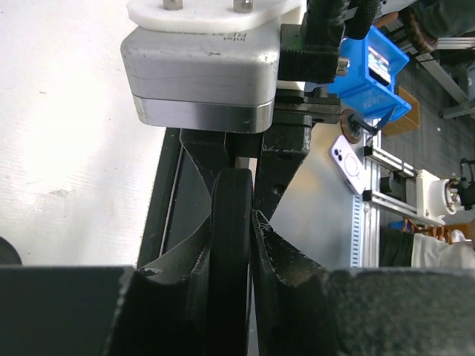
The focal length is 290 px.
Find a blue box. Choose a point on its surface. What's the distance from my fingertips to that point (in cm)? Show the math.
Where the fingertips would meet: pixel (236, 216), depth ≈ 14.9 cm
Blue box: pixel (368, 96), depth ≈ 71.1 cm
Ahead = object depth − fingertip depth = 71.1 − 14.9 = 56.2 cm
Right of the fingertips ≈ 31.9 cm
Down from the fingertips ≈ -23.1 cm
Distance = √(ahead² + right² + down²) = √(56.2² + 31.9² + (-23.1)²) = 68.6 cm
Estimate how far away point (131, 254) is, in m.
0.409
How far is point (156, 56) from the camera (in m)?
0.071
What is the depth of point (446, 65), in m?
3.169
